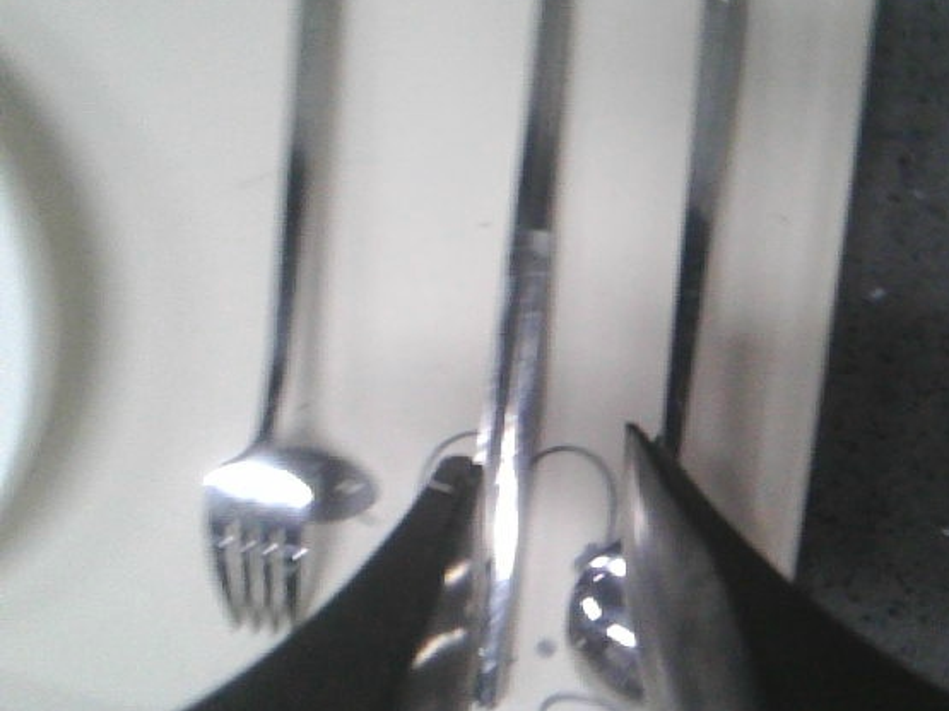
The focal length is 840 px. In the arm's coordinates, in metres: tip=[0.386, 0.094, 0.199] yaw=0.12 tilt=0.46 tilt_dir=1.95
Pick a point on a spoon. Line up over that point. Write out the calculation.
Spoon: at (599, 617)
Going straight down, the gripper lands at: (605, 448)
Error right in the image ≈ -0.003 m
Error up in the image ≈ -0.040 m
Image right, in the arm's axes = (cos(yaw), sin(yaw)) = (cos(0.12), sin(0.12)) = (0.993, 0.120)
Image up, in the arm's axes = (-sin(yaw), cos(yaw)) = (-0.120, 0.993)
Move = error right × image right + error up × image up = -0.003 × (0.993, 0.120) + (-0.040) × (-0.120, 0.993) = (0.002, -0.040) m
Goal = tip + move = (0.386, 0.094) + (0.002, -0.040) = (0.388, 0.054) m
Distance to move = √(0.002² + (-0.040)²) = 0.040 m
Lined up to begin with (within 0.02 m)? 0.040 ≥ 0.02, so no
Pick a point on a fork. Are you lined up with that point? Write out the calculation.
Fork: at (260, 494)
Going straight down, the gripper lands at: (605, 448)
Error right in the image ≈ -0.081 m
Error up in the image ≈ -0.009 m
Image right, in the arm's axes = (cos(yaw), sin(yaw)) = (cos(0.12), sin(0.12)) = (0.993, 0.120)
Image up, in the arm's axes = (-sin(yaw), cos(yaw)) = (-0.120, 0.993)
Move = error right × image right + error up × image up = -0.081 × (0.993, 0.120) + (-0.009) × (-0.120, 0.993) = (-0.079, -0.019) m
Goal = tip + move = (0.386, 0.094) + (-0.079, -0.019) = (0.307, 0.075) m
Distance to move = √((-0.079)² + (-0.019)²) = 0.081 m
Lined up (within 0.02 m)? 0.081 ≥ 0.02, so no
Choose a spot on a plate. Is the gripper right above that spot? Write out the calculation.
Plate: at (146, 7)
Going straight down, the gripper lands at: (605, 448)
Error right in the image ≈ -0.111 m
Error up in the image ≈ 0.111 m
Image right, in the arm's axes = (cos(yaw), sin(yaw)) = (cos(0.12), sin(0.12)) = (0.993, 0.120)
Image up, in the arm's axes = (-sin(yaw), cos(yaw)) = (-0.120, 0.993)
Move = error right × image right + error up × image up = -0.111 × (0.993, 0.120) + 0.111 × (-0.120, 0.993) = (-0.124, 0.097) m
Goal = tip + move = (0.386, 0.094) + (-0.124, 0.097) = (0.262, 0.191) m
Distance to move = √((-0.124)² + 0.097²) = 0.157 m
Lined up (within 0.02 m)? 0.157 ≥ 0.02, so no
